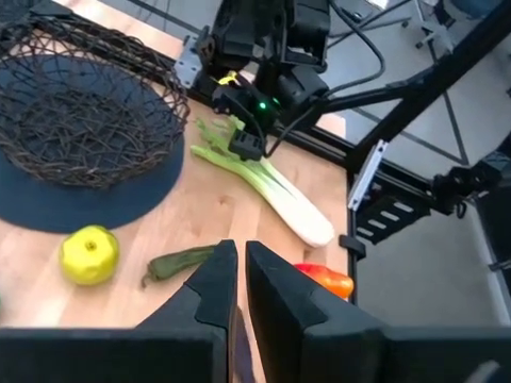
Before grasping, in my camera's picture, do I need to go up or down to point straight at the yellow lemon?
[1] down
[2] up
1
